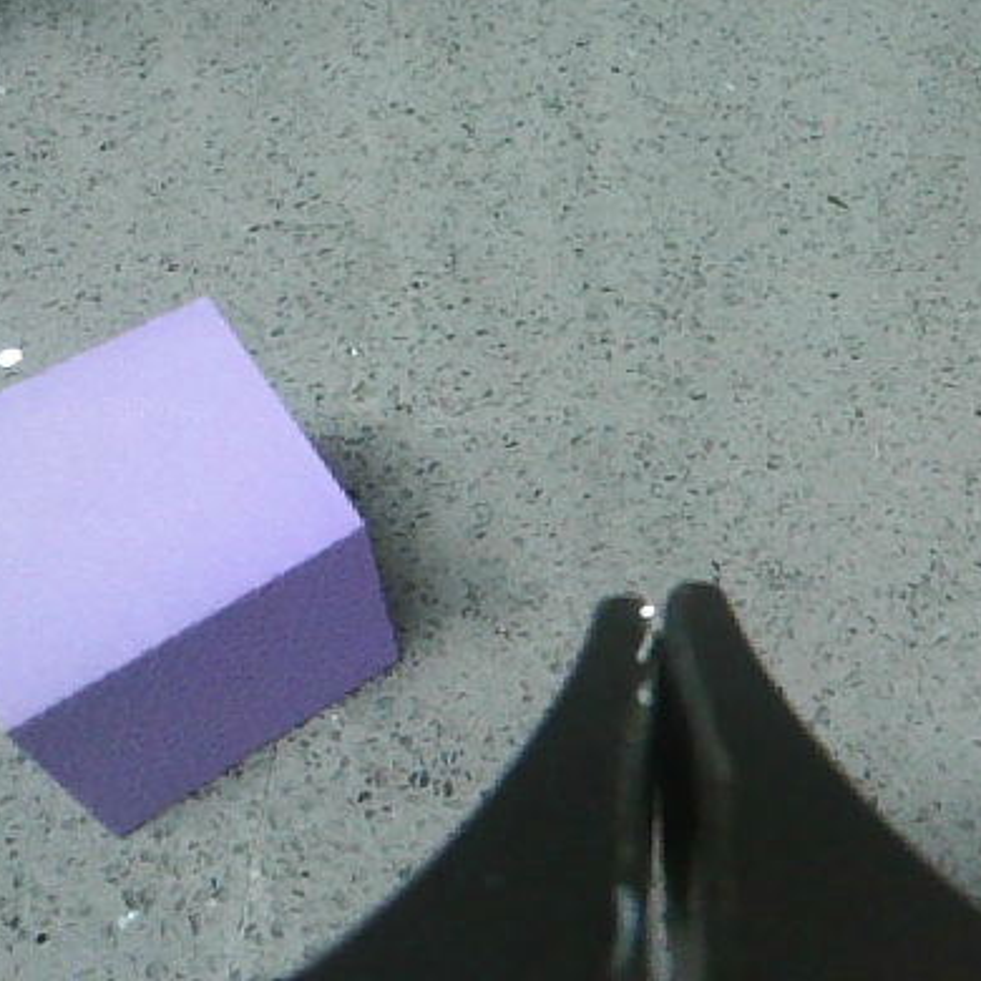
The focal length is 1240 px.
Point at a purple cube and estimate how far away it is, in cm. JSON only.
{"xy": [149, 564], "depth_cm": 20.5}
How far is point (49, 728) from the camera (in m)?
0.194
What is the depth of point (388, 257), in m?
0.321
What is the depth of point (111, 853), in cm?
23.4
